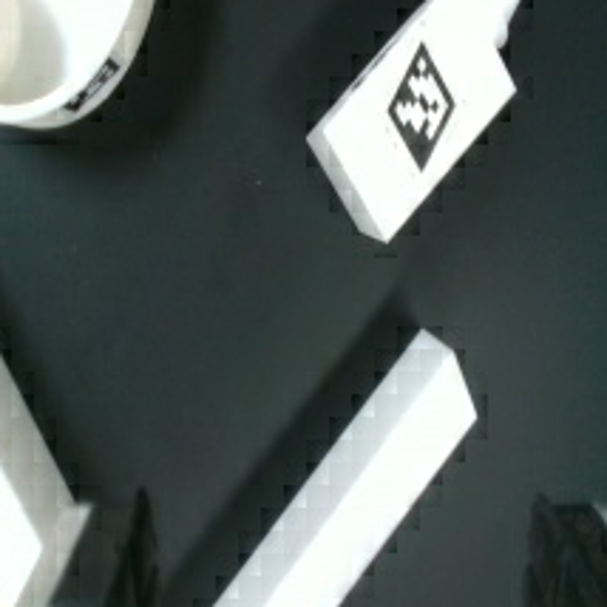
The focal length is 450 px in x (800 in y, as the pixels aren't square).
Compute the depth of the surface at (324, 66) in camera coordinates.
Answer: Approx. 0.199 meters
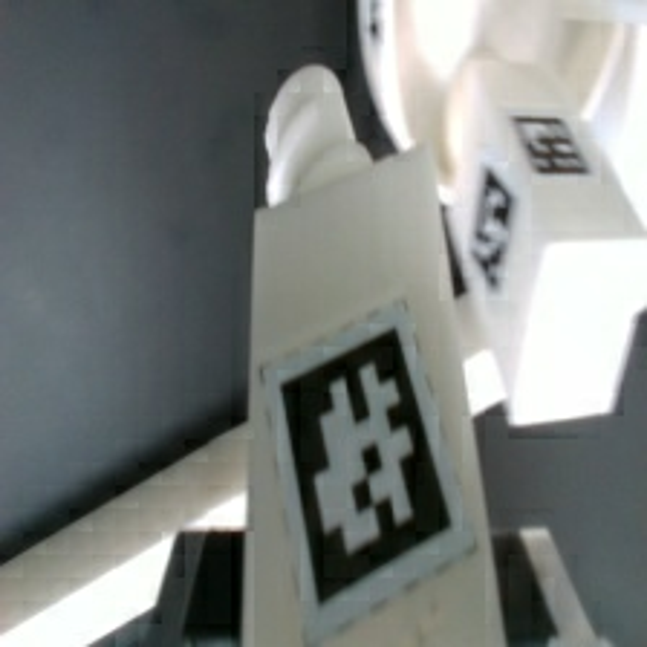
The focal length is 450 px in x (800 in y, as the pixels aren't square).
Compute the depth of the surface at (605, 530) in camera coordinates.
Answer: Approx. 0.320 meters
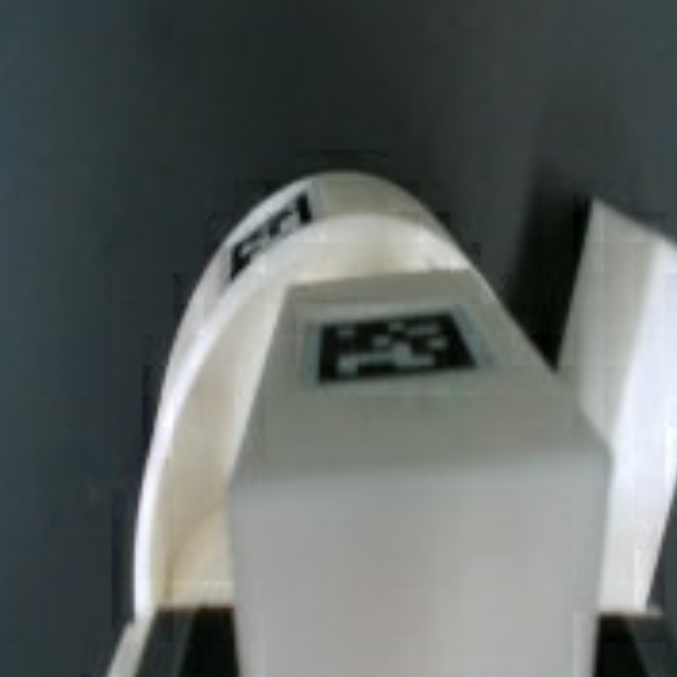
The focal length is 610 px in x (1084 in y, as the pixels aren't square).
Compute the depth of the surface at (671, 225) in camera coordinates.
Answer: Approx. 0.174 meters
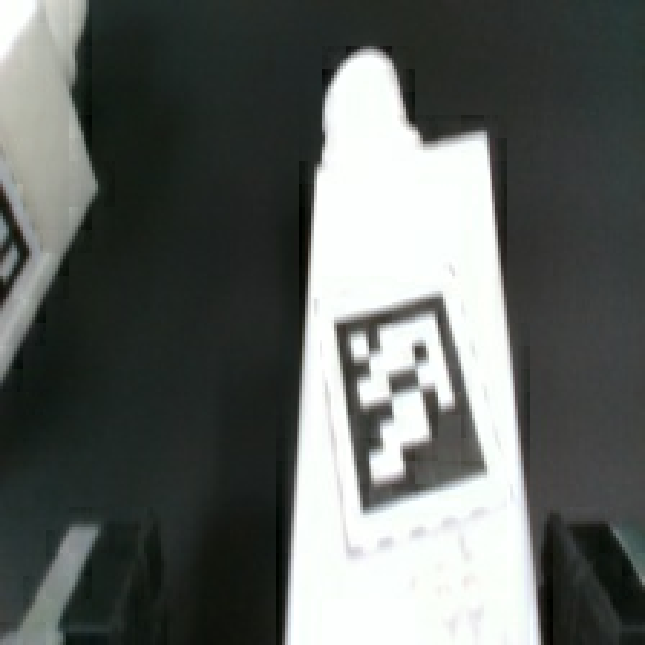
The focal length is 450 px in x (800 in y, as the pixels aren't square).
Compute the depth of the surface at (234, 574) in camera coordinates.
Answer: Approx. 0.098 meters
